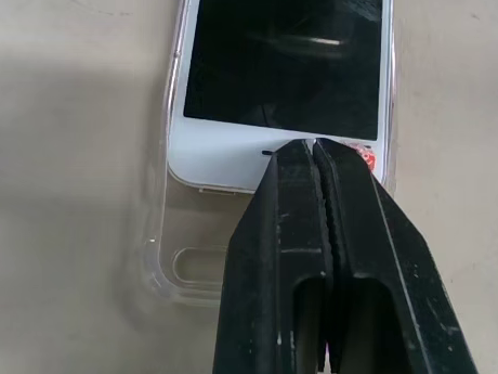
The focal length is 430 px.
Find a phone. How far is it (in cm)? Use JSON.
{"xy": [286, 37], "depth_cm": 10.6}
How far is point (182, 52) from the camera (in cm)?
10.5
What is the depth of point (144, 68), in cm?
10.7
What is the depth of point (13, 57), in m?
0.106
